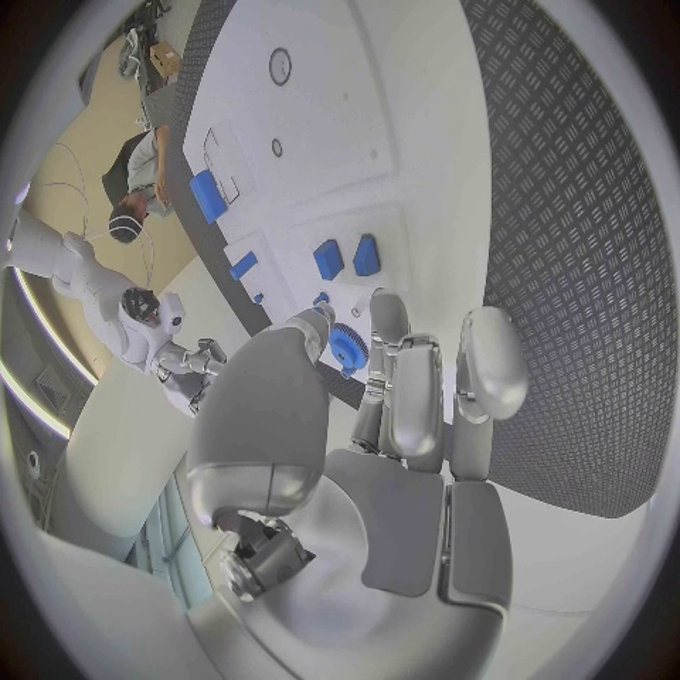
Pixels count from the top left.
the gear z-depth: 23.1cm
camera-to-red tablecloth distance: not in the image
